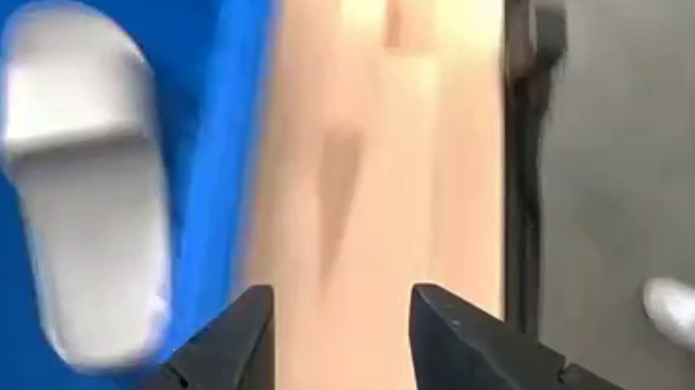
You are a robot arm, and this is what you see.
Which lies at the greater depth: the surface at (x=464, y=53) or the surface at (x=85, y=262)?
The surface at (x=464, y=53).
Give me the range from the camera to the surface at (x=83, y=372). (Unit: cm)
Around 35.2 cm.
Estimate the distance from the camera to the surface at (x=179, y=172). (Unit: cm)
Around 40.7 cm.
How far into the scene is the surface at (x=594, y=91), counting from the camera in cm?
Around 156.3 cm.
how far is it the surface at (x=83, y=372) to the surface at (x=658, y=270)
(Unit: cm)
Around 136.8 cm.
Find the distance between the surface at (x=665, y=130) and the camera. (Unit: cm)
Around 155.6 cm.
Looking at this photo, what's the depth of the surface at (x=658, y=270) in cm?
Around 141.9 cm.
